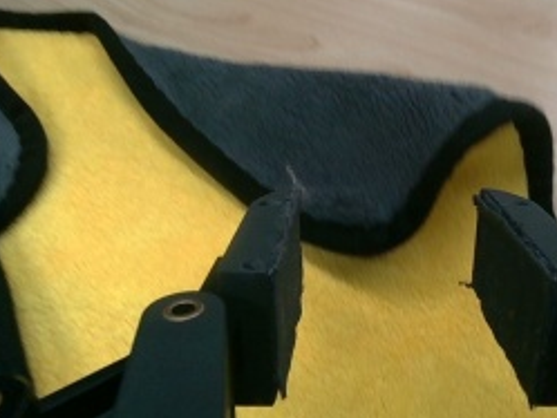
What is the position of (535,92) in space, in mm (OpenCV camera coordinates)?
(110, -50, 193)

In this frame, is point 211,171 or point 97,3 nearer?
point 211,171

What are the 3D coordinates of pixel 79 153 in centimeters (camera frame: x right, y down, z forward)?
(-8.0, -2.3, 21.2)

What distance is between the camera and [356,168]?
17.3 centimetres

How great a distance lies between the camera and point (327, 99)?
18.7 centimetres

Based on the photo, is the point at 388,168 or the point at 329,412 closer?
the point at 329,412

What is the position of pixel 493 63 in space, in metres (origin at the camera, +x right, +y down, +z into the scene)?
(0.097, -0.066, 0.206)

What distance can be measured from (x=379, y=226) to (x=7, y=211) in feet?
0.447

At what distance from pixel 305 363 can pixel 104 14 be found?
0.706ft

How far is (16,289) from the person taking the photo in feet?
0.580

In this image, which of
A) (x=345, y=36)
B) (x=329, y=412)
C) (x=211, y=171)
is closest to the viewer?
(x=329, y=412)

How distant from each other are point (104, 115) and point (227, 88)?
5.7cm

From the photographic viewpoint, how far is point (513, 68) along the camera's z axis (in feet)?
0.664

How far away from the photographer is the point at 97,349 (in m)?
0.158

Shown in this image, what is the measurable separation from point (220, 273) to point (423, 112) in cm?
12.0

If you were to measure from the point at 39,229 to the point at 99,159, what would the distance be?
3.5 cm

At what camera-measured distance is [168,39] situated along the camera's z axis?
0.247 m

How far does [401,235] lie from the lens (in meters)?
0.158

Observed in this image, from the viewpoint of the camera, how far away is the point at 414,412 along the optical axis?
13.2 cm

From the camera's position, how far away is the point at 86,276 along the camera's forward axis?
176 millimetres

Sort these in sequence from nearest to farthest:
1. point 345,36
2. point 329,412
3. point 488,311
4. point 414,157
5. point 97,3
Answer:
1. point 488,311
2. point 329,412
3. point 414,157
4. point 345,36
5. point 97,3

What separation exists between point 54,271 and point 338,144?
10.8 centimetres
